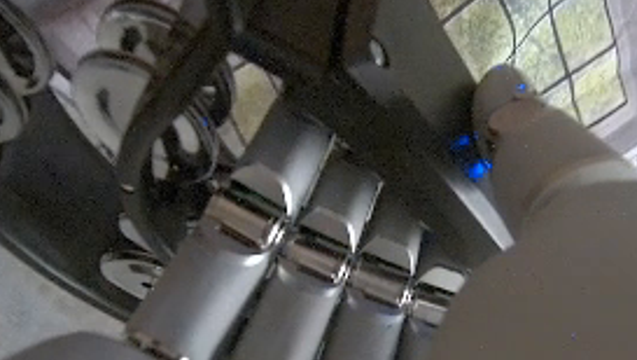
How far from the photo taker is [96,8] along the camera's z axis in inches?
20.29

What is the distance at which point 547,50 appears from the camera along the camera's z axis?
0.53m

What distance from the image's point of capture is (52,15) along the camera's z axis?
51.8 cm

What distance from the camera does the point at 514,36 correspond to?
491 millimetres

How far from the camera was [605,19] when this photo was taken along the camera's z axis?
1.718 ft
